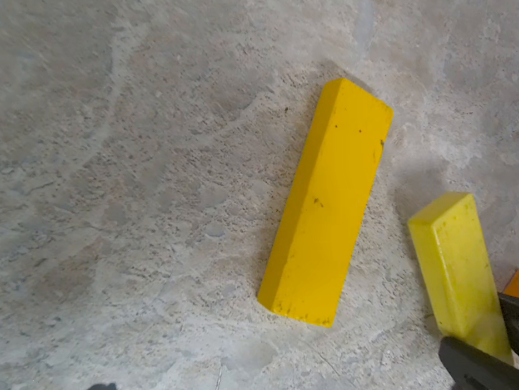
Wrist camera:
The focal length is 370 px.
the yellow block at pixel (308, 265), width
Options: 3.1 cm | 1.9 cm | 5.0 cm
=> 3.1 cm
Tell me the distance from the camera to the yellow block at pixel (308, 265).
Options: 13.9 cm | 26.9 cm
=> 13.9 cm
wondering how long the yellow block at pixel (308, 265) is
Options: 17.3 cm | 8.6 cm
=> 8.6 cm
